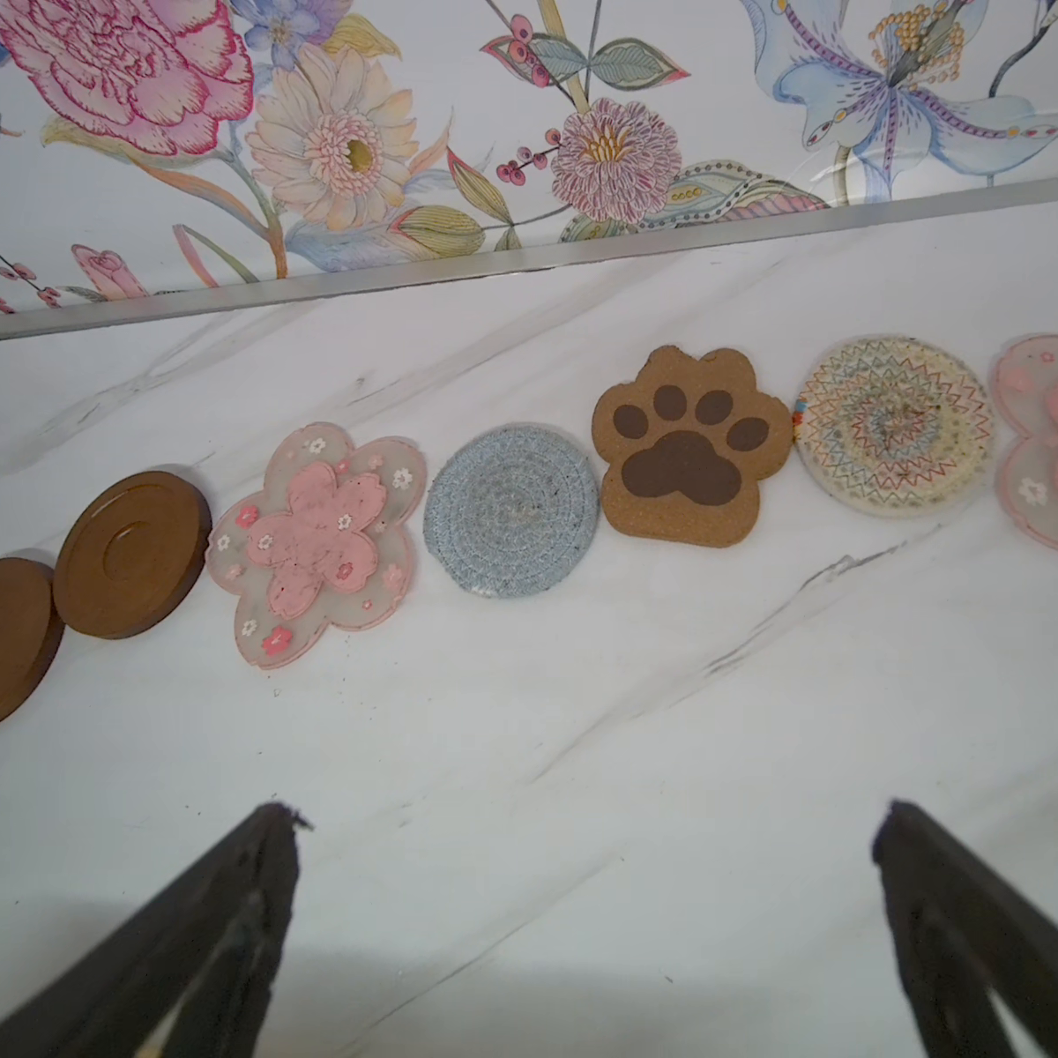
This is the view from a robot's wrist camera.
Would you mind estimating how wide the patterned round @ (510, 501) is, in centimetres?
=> ~10.4 cm
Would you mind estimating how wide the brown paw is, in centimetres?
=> ~11.4 cm
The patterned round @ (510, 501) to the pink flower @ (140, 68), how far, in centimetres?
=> ~34.8 cm
